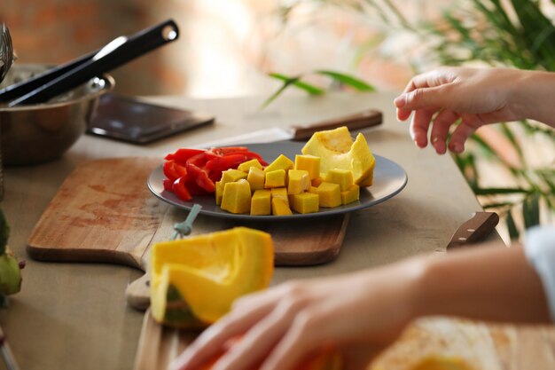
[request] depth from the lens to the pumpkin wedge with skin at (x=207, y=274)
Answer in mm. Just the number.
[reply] 1030
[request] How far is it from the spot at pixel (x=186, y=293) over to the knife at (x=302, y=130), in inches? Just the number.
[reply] 21
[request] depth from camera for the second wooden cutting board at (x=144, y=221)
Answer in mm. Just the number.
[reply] 1264
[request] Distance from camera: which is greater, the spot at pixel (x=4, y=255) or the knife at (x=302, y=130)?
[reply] knife at (x=302, y=130)
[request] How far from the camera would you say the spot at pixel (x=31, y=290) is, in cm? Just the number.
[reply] 113
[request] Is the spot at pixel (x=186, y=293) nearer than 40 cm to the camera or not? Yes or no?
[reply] No.
